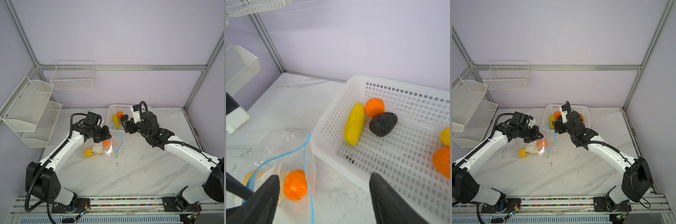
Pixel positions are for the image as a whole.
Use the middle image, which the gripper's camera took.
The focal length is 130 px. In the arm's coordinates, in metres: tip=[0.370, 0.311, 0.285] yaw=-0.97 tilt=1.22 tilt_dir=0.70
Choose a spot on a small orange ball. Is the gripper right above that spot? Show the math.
Small orange ball: pixel (374, 107)
Where the gripper would land: (352, 214)
Error right in the image ≈ 0.107 m
Error up in the image ≈ 0.223 m
Image right, in the arm's axes = (cos(yaw), sin(yaw)) = (cos(-0.97), sin(-0.97)) = (0.565, -0.825)
Image up, in the arm's axes = (-sin(yaw), cos(yaw)) = (0.825, 0.565)
Move = error right * image right + error up * image up = 0.107 * (0.565, -0.825) + 0.223 * (0.825, 0.565) = (0.244, 0.038) m
New position = tip + move = (0.370, 0.311) + (0.244, 0.038) = (0.614, 0.349) m
Distance to move = sqrt(0.244^2 + 0.038^2) = 0.247 m
Lined up (within 0.02 m)? 0.247 >= 0.02, so no
